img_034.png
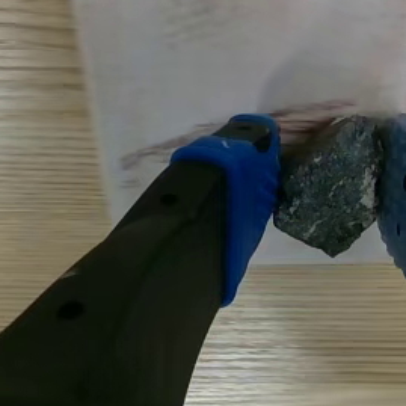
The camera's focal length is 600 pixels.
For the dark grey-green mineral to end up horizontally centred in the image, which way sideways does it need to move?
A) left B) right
A)
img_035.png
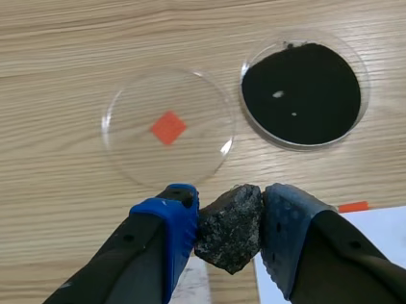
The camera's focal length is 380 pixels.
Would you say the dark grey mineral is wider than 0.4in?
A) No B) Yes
B)
